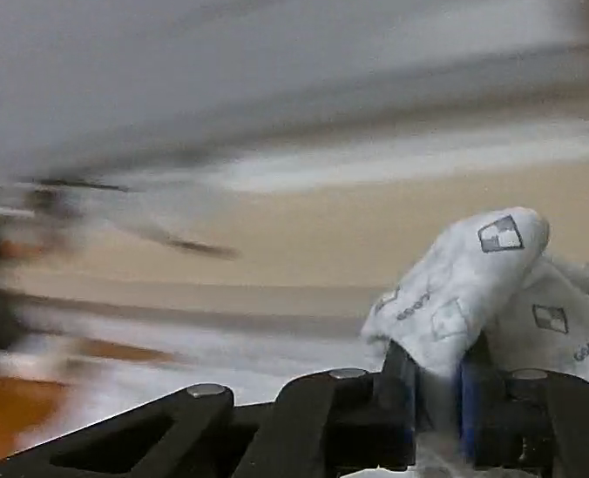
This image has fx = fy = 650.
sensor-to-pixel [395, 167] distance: 18.2 in
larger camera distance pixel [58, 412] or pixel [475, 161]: Pixel [58, 412]
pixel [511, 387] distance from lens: 3.8 in
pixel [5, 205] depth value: 26.4 in
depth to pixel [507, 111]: 15.6 in
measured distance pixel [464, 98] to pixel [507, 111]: 1.1 in
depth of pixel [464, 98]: 15.8 in
